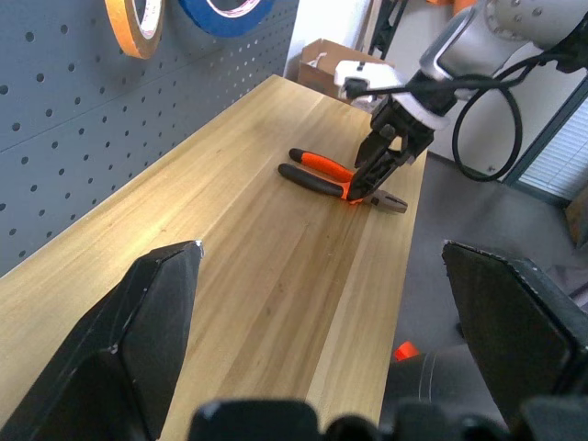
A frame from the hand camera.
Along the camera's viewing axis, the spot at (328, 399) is 0.259 m out.
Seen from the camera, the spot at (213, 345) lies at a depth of 0.265 m.
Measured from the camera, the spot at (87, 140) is 0.279 m away.
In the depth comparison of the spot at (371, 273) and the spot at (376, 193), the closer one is the spot at (371, 273).
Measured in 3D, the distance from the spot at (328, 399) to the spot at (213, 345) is 0.092 m.
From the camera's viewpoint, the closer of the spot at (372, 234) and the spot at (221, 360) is the spot at (221, 360).
